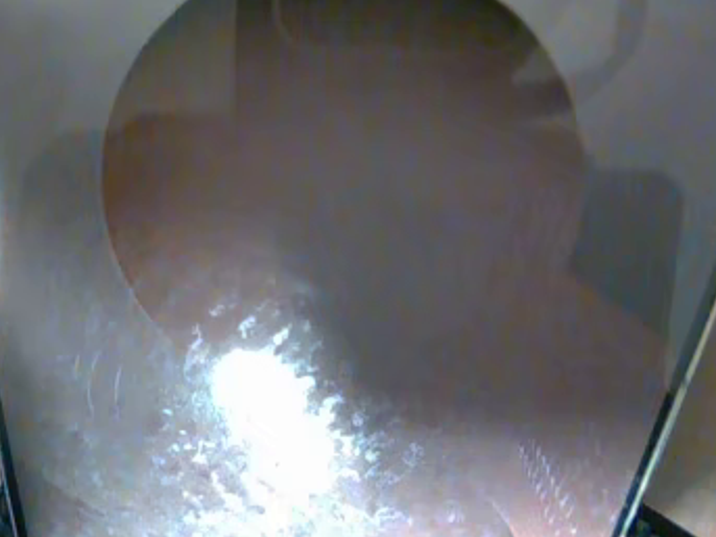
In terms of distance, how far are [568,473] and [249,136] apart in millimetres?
58

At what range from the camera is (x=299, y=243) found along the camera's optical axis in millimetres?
77

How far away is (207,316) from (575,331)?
0.142 feet

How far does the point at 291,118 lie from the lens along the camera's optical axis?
7.2cm

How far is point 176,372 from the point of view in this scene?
8.2cm

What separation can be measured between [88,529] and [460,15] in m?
0.082

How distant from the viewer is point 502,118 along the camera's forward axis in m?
0.072

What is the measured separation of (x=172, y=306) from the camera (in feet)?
0.260

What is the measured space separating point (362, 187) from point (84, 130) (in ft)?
0.101

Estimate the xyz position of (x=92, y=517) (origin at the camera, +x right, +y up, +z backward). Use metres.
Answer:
(-0.037, -0.035, -0.091)

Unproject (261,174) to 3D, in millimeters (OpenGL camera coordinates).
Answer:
(-11, 10, -74)

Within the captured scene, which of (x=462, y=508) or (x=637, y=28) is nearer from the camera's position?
(x=637, y=28)

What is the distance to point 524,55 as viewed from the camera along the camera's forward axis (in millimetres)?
70

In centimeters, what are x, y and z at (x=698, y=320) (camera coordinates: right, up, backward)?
(4.0, -0.6, -8.2)

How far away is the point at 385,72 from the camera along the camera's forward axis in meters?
0.071

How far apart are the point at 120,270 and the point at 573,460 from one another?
0.201 feet

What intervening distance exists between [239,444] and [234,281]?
0.074 feet

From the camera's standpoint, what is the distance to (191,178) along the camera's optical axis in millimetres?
74

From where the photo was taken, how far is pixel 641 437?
0.286 ft
